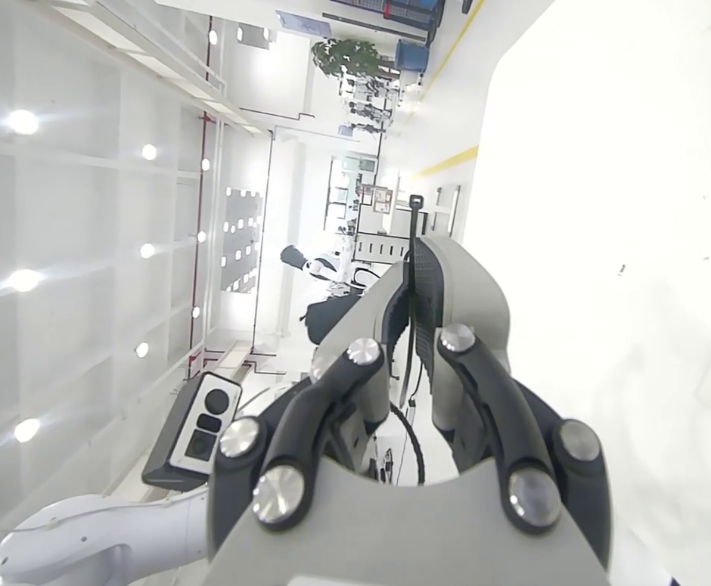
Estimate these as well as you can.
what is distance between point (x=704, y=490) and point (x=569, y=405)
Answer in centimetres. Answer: 14
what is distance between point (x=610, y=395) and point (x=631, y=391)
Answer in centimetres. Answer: 3
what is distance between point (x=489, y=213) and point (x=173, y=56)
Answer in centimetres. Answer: 632
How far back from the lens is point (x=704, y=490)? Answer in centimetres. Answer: 21
